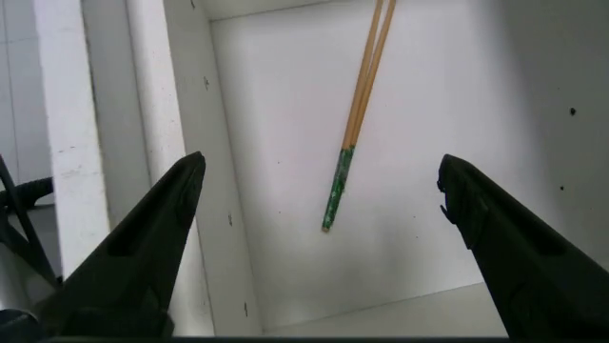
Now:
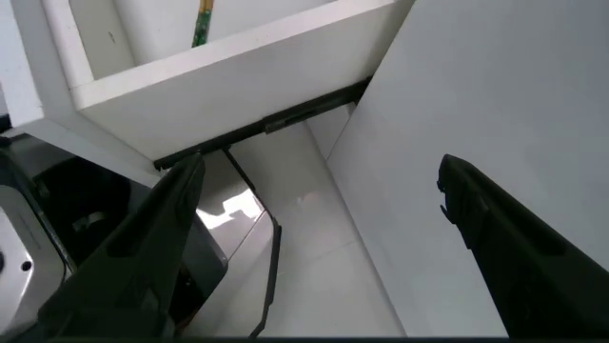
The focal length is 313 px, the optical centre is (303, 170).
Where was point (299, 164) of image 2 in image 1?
hidden
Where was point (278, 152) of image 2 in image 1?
hidden
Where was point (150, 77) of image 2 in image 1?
out of view
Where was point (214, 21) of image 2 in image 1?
[355, 165]
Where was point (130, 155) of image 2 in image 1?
out of view
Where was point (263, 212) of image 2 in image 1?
out of view
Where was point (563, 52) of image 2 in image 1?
out of view
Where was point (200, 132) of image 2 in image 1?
out of view
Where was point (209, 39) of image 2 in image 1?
[345, 192]
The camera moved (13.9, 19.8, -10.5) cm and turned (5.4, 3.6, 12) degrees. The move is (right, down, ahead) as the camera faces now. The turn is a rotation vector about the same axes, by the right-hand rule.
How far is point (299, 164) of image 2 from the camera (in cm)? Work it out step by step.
In image 1: hidden, so can't triangulate
Depth by eye ≈ 70.6 cm
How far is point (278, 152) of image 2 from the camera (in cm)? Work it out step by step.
In image 1: hidden, so can't triangulate
Depth by eye ≈ 71.1 cm
